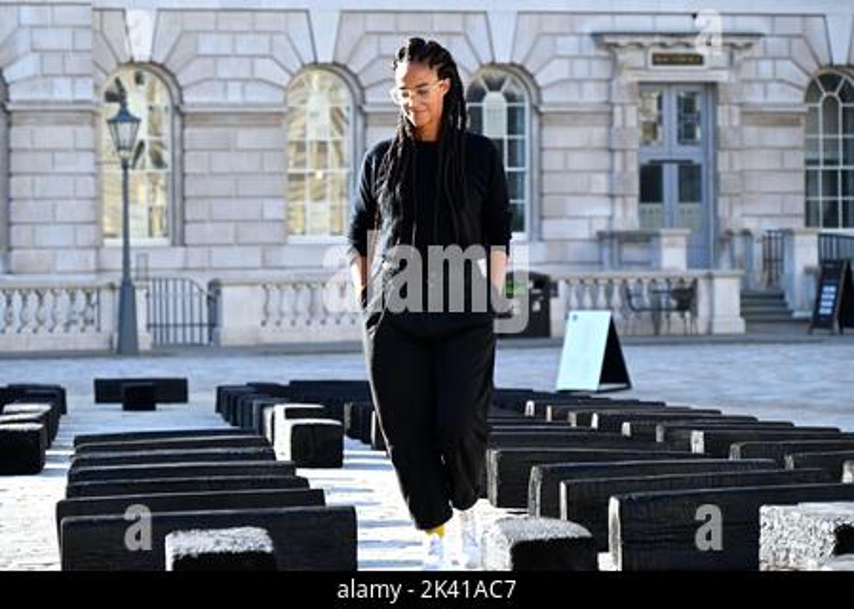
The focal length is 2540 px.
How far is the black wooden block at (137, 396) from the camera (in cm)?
2056.2
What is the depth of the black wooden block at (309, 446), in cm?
1339.8
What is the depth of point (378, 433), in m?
15.117
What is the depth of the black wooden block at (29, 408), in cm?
1621.1
